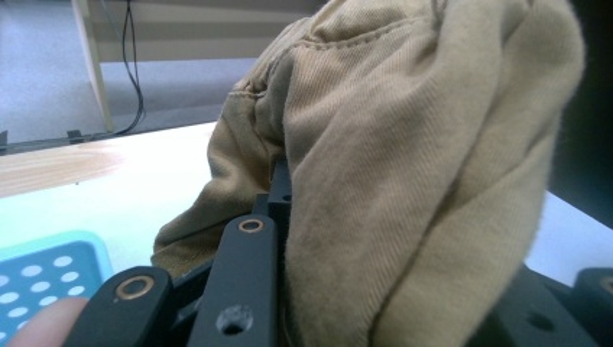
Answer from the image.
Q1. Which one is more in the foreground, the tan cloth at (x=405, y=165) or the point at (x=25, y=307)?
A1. tan cloth at (x=405, y=165)

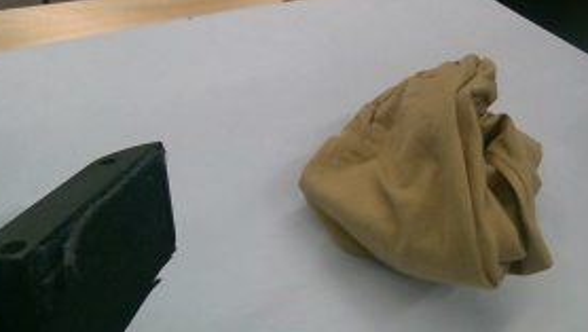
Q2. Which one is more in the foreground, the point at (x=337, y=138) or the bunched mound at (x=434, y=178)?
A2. bunched mound at (x=434, y=178)

